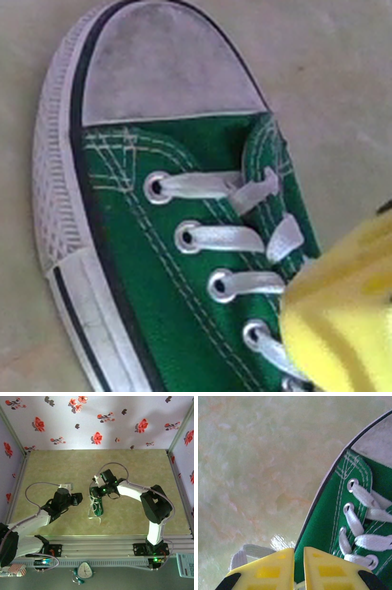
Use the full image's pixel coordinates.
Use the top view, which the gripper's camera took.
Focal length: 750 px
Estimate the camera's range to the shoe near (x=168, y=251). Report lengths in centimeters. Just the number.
22.2
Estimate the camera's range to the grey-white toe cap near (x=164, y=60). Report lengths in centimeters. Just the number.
23.7
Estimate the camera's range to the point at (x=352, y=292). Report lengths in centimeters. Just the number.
17.0
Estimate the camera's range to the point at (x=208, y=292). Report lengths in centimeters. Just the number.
22.3
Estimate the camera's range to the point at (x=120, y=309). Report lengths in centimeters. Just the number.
20.8
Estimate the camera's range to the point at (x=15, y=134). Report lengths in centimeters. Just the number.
24.2
